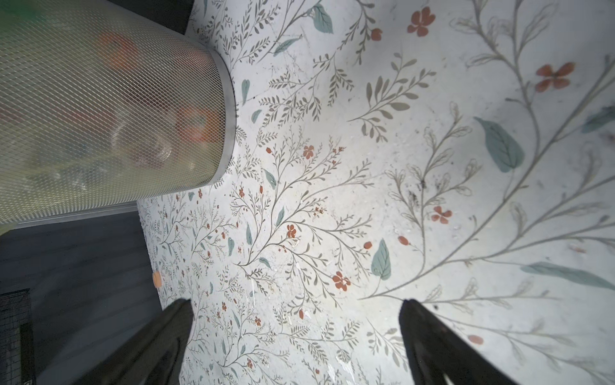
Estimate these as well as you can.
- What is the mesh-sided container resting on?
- It is resting on a surface with a floral pattern.
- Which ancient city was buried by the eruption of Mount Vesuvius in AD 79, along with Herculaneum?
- Pompeii was buried by the eruption.
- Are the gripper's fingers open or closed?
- Open
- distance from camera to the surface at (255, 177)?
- roughly 291 mm
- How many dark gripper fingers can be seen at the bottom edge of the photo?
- Two
